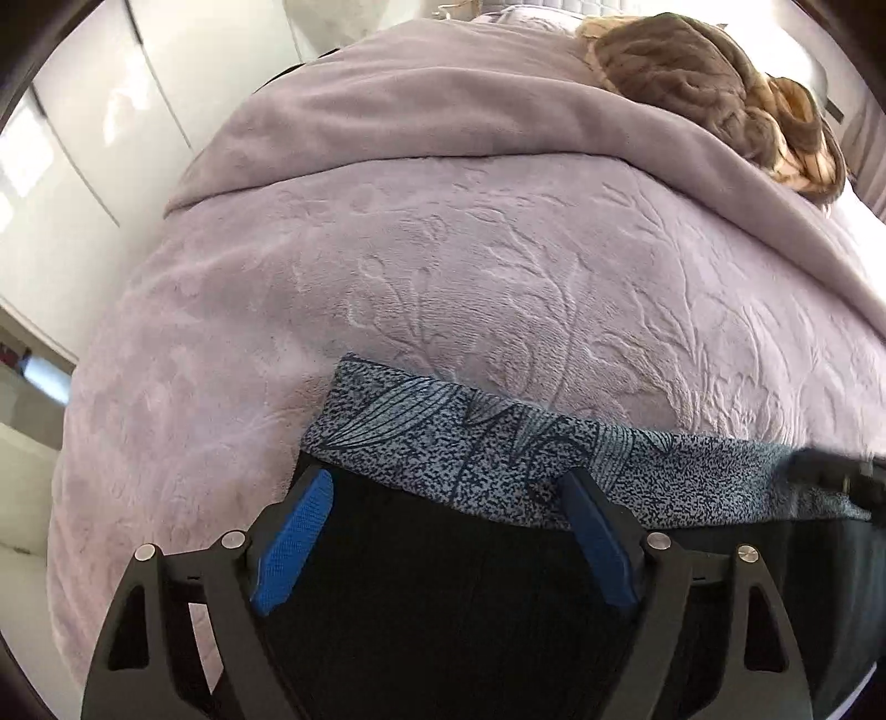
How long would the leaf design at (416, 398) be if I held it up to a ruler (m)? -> Looks like 0.05m.
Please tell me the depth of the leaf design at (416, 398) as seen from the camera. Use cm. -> It's about 12cm away.
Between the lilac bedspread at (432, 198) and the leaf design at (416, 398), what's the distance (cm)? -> About 12cm apart.
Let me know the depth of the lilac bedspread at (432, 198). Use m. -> Looks like 0.17m.
